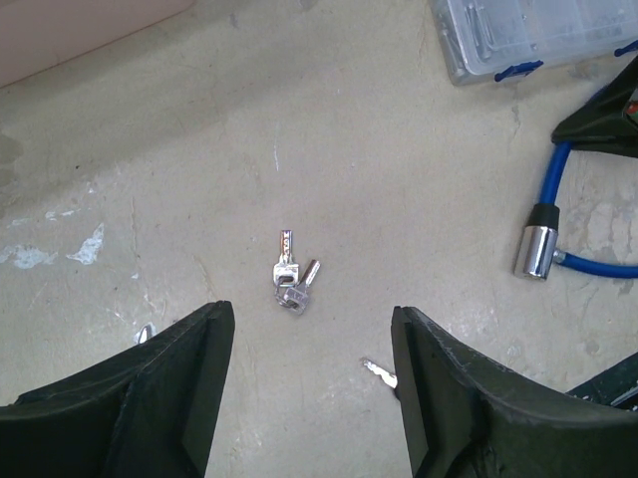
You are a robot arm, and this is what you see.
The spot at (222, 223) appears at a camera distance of 12.1 inches.
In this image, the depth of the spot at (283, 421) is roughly 12.1 inches.
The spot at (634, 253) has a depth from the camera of 14.4 inches.
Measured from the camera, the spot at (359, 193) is 12.8 inches away.
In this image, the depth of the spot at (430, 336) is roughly 4.1 inches.
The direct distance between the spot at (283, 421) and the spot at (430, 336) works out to 9.2 inches.
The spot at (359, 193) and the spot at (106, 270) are 7.3 inches apart.
